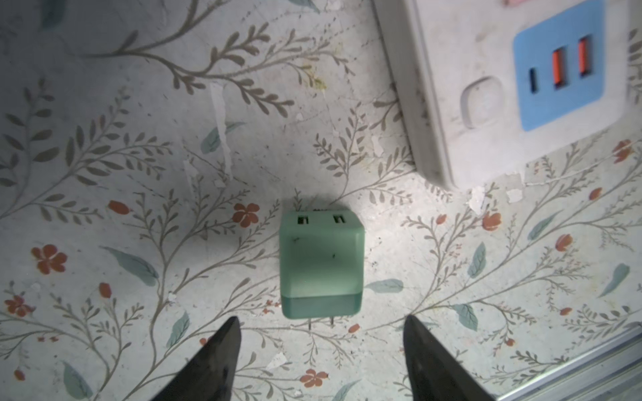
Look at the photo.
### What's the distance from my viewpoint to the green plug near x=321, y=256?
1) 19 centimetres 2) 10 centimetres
2)

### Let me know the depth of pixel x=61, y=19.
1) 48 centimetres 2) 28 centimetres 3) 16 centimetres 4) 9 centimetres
4)

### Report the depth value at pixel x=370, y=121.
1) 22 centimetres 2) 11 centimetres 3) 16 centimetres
2)

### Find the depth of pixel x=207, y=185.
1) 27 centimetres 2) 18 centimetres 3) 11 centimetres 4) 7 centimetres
3)

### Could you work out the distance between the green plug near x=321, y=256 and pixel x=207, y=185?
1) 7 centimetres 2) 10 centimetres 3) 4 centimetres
1)

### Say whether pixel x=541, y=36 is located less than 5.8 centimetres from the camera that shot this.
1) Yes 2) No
2)

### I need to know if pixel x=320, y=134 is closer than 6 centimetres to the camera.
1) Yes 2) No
2)

